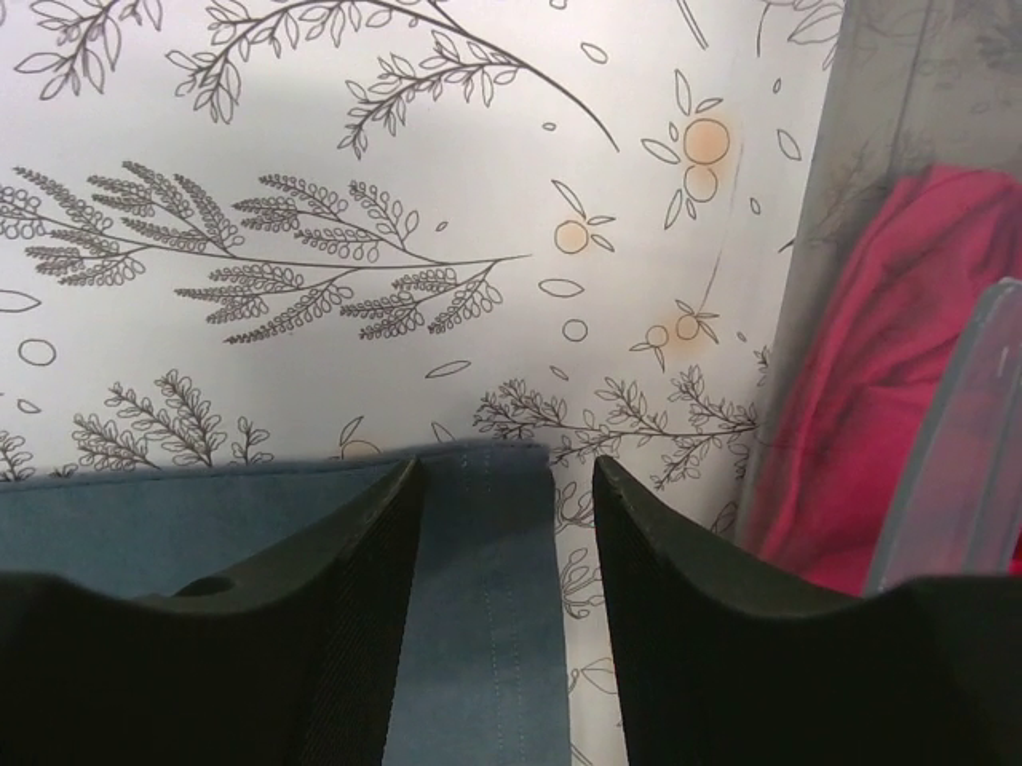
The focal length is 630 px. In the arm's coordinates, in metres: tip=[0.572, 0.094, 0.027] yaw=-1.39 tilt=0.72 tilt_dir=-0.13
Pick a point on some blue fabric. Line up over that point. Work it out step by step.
Blue fabric: at (481, 698)
Spot straight below the gripper: (496, 459)
Error right in the image ≈ -0.004 m
Error up in the image ≈ -0.068 m
Image right, in the arm's axes = (cos(yaw), sin(yaw)) = (cos(-1.39), sin(-1.39)) = (0.180, -0.984)
Image up, in the arm's axes = (-sin(yaw), cos(yaw)) = (0.984, 0.180)
Move = error right × image right + error up × image up = -0.004 × (0.180, -0.984) + (-0.068) × (0.984, 0.180) = (-0.068, -0.008) m
New position = tip + move = (0.572, 0.094) + (-0.068, -0.008) = (0.504, 0.086) m
Distance to move = √((-0.068)² + (-0.008)²) = 0.068 m
Lined up before the move (within 0.02 m)? 0.068 ≥ 0.02, so no
